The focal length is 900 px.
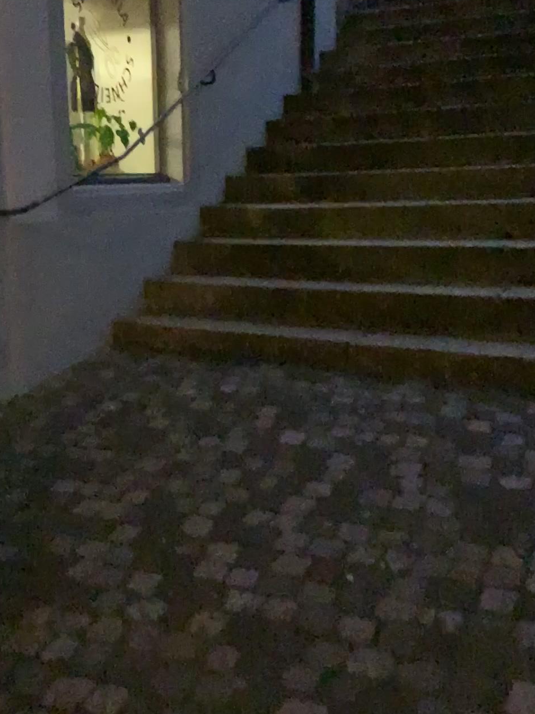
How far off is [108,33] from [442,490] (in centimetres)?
293

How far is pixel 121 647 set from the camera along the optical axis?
214 cm

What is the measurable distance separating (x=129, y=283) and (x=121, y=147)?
76cm

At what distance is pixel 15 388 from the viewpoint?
3752mm

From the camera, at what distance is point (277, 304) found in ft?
14.2

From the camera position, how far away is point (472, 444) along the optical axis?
304 cm

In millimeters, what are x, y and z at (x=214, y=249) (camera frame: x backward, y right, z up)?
(-4931, -295, 596)

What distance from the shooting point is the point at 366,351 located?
12.7ft

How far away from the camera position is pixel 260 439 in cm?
321

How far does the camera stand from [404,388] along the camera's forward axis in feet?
11.8

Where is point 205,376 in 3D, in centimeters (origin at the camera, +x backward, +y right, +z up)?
(-386, -27, -8)

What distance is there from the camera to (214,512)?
272 centimetres

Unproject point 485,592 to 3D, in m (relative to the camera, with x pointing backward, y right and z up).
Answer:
(-2.23, 0.52, -0.56)

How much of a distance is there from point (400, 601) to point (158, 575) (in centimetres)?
63

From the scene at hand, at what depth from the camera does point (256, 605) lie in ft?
7.41

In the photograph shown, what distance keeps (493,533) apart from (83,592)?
1.10m
